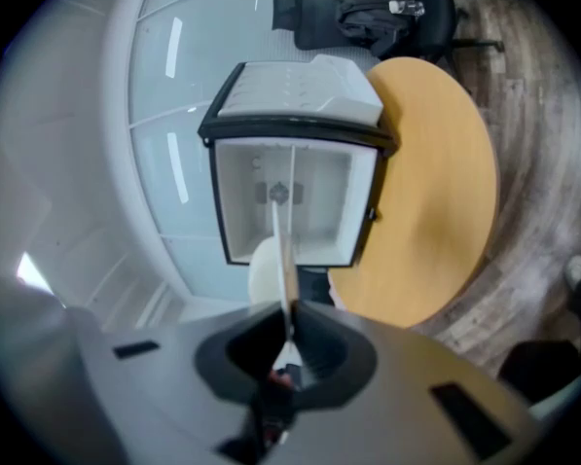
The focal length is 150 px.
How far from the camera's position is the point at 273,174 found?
20.89 inches

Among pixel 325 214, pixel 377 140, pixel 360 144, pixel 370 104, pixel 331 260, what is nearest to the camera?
pixel 370 104

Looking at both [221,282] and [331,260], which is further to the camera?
[221,282]

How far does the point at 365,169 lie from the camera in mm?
366

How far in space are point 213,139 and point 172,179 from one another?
1024mm

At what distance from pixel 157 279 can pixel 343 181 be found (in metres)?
2.566

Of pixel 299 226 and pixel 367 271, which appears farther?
pixel 299 226

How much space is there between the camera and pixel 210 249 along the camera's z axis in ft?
4.355

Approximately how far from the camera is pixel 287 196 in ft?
1.847

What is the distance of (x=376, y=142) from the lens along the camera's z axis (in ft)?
0.911

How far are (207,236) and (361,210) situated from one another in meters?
1.292

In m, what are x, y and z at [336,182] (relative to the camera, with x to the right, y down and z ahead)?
(0.179, -0.196, 0.542)

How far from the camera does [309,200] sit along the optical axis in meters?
0.582

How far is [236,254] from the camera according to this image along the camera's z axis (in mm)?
484

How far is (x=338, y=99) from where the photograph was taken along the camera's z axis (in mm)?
232

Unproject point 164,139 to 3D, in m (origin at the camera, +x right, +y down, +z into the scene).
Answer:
(-0.927, -0.687, 0.770)

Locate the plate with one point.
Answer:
(281, 243)

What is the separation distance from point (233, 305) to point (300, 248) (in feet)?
5.853
